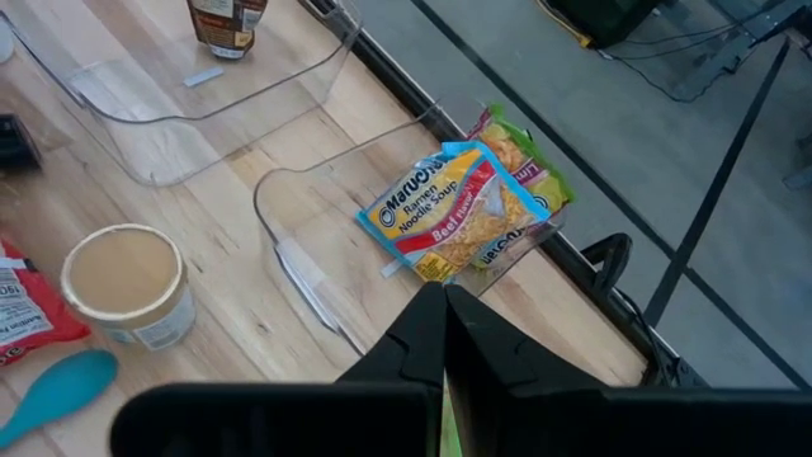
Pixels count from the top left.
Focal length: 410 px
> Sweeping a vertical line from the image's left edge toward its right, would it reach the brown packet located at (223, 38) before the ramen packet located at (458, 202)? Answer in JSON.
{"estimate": "yes"}
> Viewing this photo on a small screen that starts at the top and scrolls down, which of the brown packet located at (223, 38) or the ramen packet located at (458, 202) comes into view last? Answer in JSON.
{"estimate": "the ramen packet"}
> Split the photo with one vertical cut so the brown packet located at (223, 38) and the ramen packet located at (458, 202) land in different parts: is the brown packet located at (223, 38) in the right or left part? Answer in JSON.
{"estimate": "left"}
